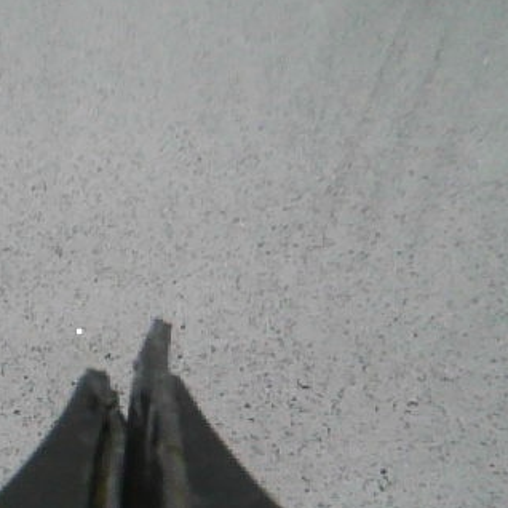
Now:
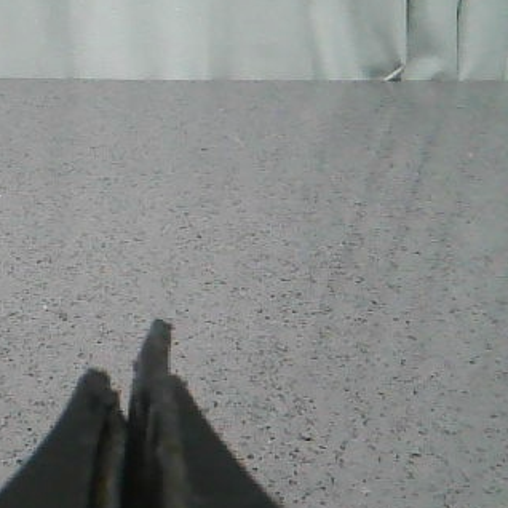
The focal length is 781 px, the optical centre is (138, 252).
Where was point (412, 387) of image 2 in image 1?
[413, 329]
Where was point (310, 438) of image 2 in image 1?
[308, 386]
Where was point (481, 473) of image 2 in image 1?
[477, 423]
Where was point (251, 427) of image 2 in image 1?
[249, 374]
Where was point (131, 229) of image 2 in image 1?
[129, 150]
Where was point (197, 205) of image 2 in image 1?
[197, 121]
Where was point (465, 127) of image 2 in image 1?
[483, 26]
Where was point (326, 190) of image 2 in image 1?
[333, 103]
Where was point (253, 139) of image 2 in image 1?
[257, 42]
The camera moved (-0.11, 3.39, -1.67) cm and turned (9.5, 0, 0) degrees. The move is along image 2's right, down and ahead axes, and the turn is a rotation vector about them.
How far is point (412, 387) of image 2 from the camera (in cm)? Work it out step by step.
In image 1: (413, 329)
Lens distortion: small
Without the rotation = (413, 329) rotated by (-9.5, 0, 0) degrees = (422, 463)
Disparity in y = 463 - 387 = 76 px
Pixels from centre = 463 - 252 = 211 px
Depth = (focal length * move down - pixels from centre * move ahead) / disparity = (781 * 3.39 - 211 * (-1.67)) / 76 = (2647.59 - (-352.37)) / 76 = 2999.96 / 76 = 39.5 cm
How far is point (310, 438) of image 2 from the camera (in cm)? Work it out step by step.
In image 1: (308, 386)
Lens distortion: small
Without the rotation = (308, 386) rotated by (-9.5, 0, 0) degrees = (315, 525)
Disparity in y = 525 - 438 = 87 px
Pixels from centre = 525 - 252 = 273 px
Depth = (focal length * move down - pixels from centre * move ahead) / disparity = (781 * 3.39 - 273 * (-1.67)) / 87 = (2647.59 - (-455.91)) / 87 = 3103.5 / 87 = 35.7 cm
